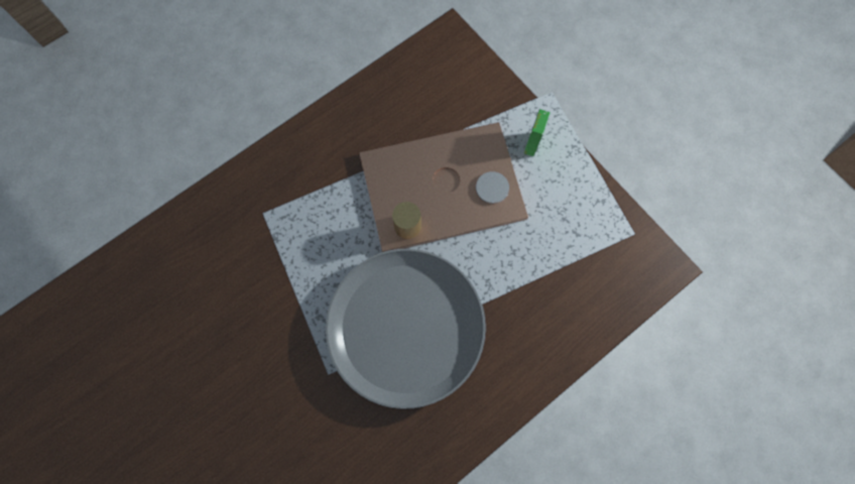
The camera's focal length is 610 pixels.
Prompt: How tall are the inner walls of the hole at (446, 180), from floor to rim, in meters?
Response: 0.004 meters

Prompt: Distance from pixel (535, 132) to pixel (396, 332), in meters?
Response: 0.318 meters

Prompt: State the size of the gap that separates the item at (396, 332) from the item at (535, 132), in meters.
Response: 0.196 meters

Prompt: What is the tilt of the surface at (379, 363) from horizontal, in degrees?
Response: 0 deg

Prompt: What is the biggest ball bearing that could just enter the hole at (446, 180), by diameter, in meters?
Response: 0.038 meters

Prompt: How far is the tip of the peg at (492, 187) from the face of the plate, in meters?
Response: 0.007 meters

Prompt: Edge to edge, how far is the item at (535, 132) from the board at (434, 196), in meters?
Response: 0.022 meters

